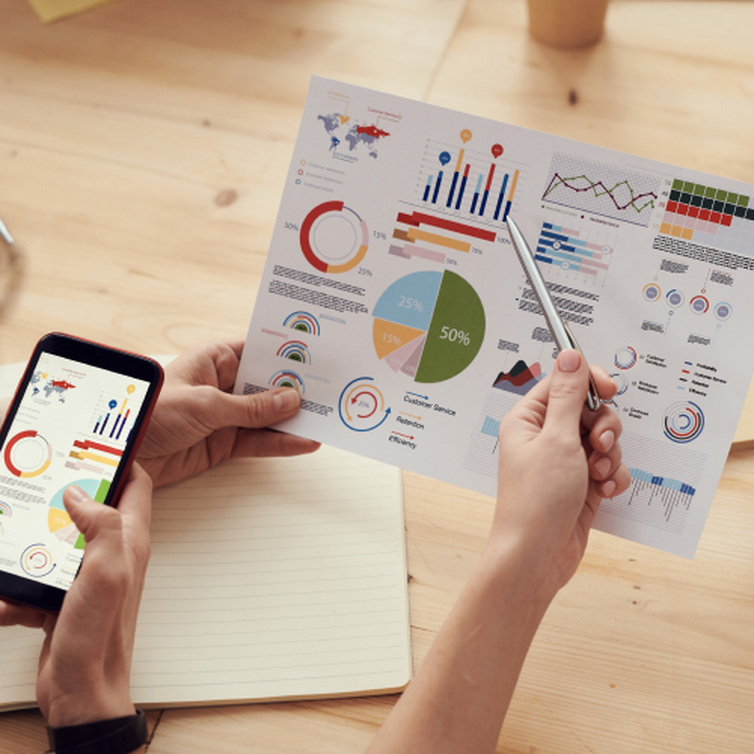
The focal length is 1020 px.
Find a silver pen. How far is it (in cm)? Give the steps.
Position in the image: (549, 305)
Endpoints: (508, 214), (597, 407)
Size in pixels = sqrt((597 - 508)**2 + (407 - 214)**2) = 213 px
True size ~ 12.1 cm
Depth = focal length * true size / size in pixels = 1020 * 12.1 / 213 = 57.9 cm
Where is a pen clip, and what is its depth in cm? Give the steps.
Position in the image: (593, 386)
Endpoints: (561, 318), (597, 409)
Size in pixels = sqrt((597 - 561)**2 + (409 - 318)**2) = 98 px
True size ~ 5.5 cm
Depth = focal length * true size / size in pixels = 1020 * 5.5 / 98 = 57.2 cm
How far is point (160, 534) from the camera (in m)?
0.624
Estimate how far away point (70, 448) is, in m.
0.594
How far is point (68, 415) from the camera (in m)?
0.597
